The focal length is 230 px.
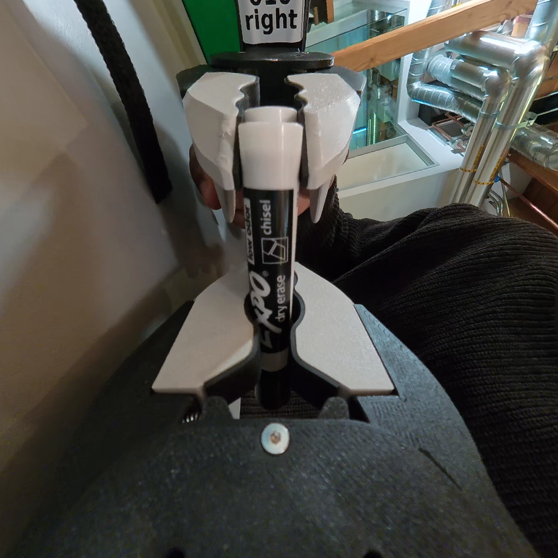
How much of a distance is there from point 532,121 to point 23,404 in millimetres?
3081

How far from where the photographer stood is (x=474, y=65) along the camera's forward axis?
7.019ft

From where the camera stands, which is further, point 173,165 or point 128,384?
point 173,165

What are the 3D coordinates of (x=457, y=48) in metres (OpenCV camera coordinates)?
(1.697, -2.201, 2.232)

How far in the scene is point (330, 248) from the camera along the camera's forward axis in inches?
14.20

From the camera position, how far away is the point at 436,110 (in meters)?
3.31

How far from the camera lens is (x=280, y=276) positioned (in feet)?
0.27

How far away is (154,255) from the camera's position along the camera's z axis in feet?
0.40

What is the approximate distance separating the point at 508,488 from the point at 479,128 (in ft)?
10.10

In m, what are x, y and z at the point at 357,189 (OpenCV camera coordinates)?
(1.005, -1.138, 2.982)

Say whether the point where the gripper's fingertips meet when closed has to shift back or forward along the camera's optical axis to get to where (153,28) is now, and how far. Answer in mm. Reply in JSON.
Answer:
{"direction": "forward", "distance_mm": 22}

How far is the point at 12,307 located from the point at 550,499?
0.29m

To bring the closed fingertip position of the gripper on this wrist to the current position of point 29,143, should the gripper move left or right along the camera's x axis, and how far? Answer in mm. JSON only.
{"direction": "left", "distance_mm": 79}

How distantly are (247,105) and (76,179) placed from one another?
7.1 centimetres

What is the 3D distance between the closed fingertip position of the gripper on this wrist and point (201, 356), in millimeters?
82

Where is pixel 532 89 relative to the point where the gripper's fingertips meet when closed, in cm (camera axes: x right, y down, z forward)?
(188.1, -139.5, 158.8)

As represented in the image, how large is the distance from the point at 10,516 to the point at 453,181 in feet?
12.26

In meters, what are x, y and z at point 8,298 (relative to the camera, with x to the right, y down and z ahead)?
(-0.072, 0.005, 0.063)

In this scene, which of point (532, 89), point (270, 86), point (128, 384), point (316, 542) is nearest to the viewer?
point (316, 542)

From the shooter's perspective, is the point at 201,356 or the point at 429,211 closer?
the point at 201,356

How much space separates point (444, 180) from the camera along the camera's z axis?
2838 millimetres

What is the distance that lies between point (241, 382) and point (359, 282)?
282 millimetres

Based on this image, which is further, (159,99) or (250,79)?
(159,99)

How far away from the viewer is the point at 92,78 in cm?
10.5

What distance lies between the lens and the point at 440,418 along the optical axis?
57mm

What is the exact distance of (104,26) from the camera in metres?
0.09

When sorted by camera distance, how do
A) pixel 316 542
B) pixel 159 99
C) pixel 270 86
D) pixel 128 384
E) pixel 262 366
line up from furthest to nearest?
pixel 159 99, pixel 270 86, pixel 262 366, pixel 128 384, pixel 316 542
